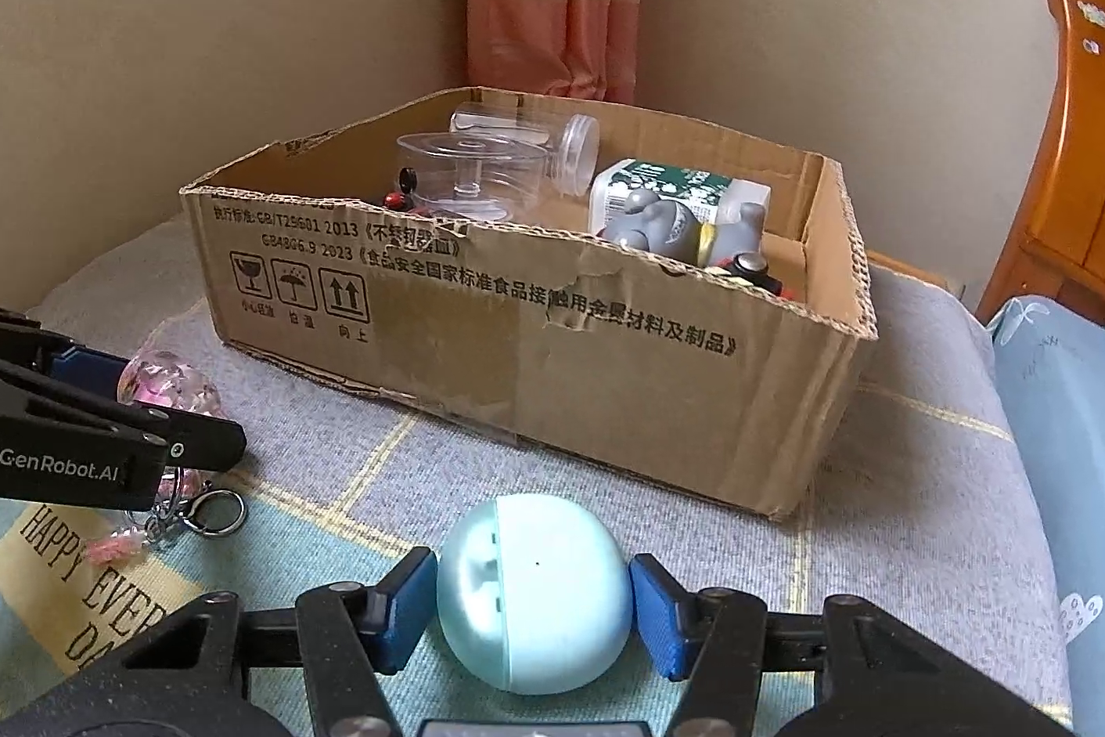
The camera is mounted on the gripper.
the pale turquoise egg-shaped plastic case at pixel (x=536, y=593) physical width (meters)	0.044
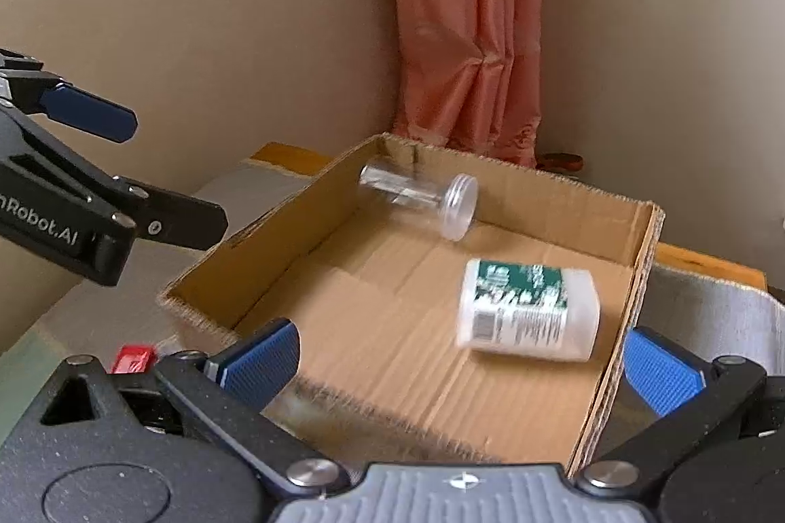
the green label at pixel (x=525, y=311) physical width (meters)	0.055
